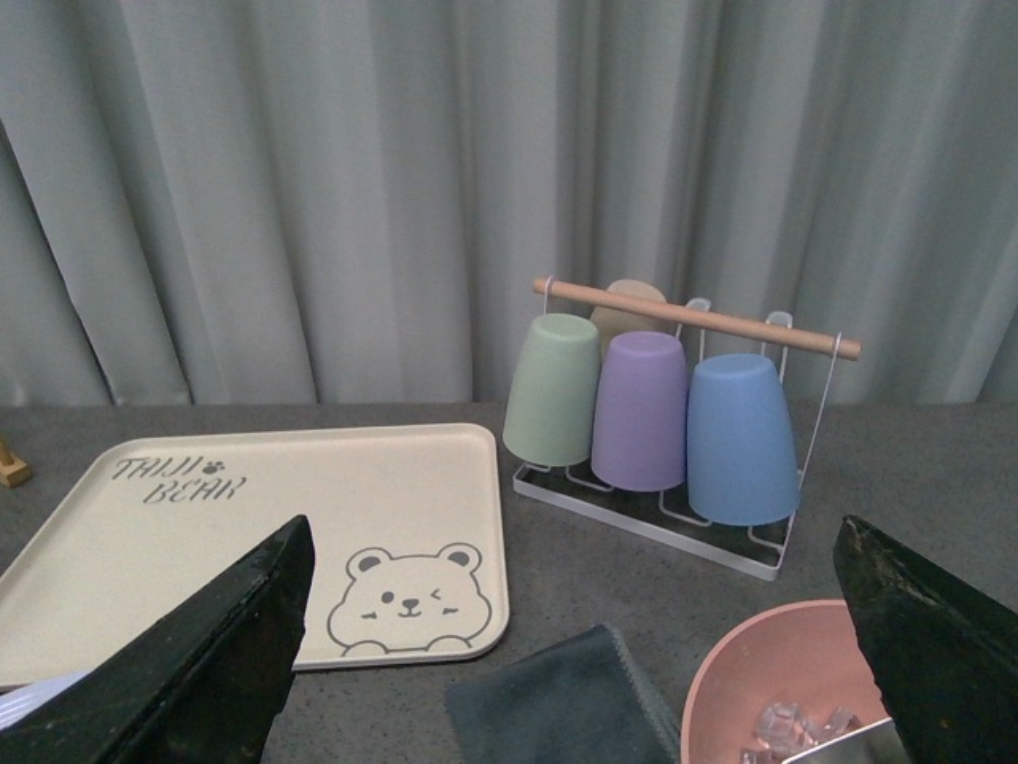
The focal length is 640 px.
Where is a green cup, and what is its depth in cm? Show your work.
Location: (549, 413)
Endpoints: (544, 465), (561, 313)
Apparent size = sqrt((561 - 544)**2 + (465 - 313)**2) = 153 px
Actual size ~ 12.1 cm
Distance = focal length * actual size / apparent size = 640 * 12.1 / 153 = 50.6 cm
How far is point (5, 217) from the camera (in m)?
0.582
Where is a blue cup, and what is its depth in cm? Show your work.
Location: (740, 441)
Endpoints: (743, 354), (743, 526)
Apparent size = 526 - 354 = 172 px
Actual size ~ 11.7 cm
Distance = focal length * actual size / apparent size = 640 * 11.7 / 172 = 43.5 cm
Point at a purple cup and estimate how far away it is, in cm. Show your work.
Location: (638, 449)
Endpoints: (637, 491), (642, 332)
Apparent size = sqrt((642 - 637)**2 + (491 - 332)**2) = 159 px
Actual size ~ 11.7 cm
Distance = focal length * actual size / apparent size = 640 * 11.7 / 159 = 47.1 cm
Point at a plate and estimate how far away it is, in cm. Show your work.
Location: (401, 505)
Endpoints: (10, 567), (501, 537)
Apparent size = sqrt((501 - 10)**2 + (567 - 537)**2) = 492 px
Actual size ~ 38.2 cm
Distance = focal length * actual size / apparent size = 640 * 38.2 / 492 = 49.7 cm
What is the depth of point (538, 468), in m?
0.572
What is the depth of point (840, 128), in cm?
60.1
